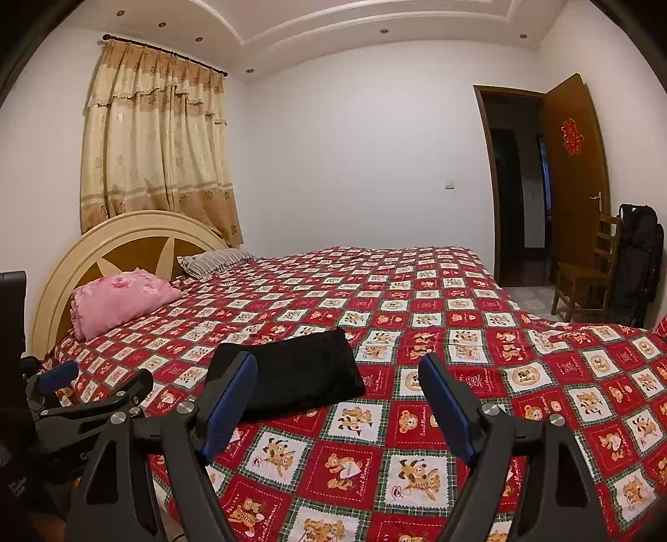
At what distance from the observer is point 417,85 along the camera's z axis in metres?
1.843

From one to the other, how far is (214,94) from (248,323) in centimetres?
244.6

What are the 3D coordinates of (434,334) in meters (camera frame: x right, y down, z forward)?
(0.223, 0.111, 0.548)

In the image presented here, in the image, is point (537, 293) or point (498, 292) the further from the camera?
point (537, 293)

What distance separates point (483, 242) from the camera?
7.023ft

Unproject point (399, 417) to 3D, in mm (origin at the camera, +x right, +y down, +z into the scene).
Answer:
(93, 196, 338)

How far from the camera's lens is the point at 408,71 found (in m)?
1.810

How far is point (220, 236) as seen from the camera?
6.918 ft

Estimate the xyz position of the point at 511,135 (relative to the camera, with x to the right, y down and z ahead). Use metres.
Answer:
(2.744, -2.362, 2.789)

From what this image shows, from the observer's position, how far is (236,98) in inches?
85.06

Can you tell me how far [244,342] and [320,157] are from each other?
2.211 meters

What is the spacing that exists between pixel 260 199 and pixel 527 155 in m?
4.021

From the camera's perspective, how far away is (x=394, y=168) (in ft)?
7.139

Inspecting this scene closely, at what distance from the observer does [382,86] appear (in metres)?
1.941

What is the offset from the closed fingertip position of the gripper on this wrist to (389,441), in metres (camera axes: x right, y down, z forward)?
(0.072, 0.176, 0.169)

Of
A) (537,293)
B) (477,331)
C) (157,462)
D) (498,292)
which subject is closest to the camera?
(157,462)

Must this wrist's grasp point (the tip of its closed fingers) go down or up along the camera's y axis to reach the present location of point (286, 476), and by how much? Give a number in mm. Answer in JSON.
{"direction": "down", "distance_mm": 211}

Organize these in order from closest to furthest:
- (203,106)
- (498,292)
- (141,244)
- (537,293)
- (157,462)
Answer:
(157,462) → (498,292) → (141,244) → (203,106) → (537,293)

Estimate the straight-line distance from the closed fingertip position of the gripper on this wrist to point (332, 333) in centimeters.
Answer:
38.6

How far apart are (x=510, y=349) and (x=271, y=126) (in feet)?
9.436

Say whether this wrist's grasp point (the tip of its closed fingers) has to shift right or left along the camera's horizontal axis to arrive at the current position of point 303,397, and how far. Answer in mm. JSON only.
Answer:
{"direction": "left", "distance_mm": 53}

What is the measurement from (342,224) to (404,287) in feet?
5.560

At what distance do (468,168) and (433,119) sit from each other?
1.879 feet

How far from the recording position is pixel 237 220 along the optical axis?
230.3cm

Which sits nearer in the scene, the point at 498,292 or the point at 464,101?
the point at 498,292

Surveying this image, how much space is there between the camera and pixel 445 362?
442 mm

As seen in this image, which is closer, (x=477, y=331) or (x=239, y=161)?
(x=477, y=331)
